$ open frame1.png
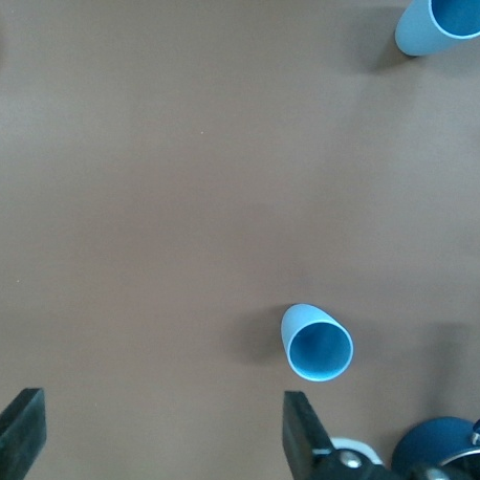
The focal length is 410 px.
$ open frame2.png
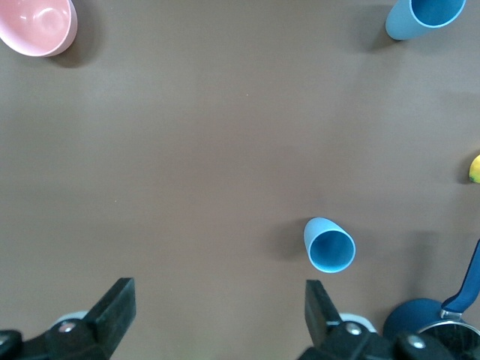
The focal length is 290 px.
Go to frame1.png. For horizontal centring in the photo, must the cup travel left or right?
left
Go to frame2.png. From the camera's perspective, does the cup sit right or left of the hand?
right
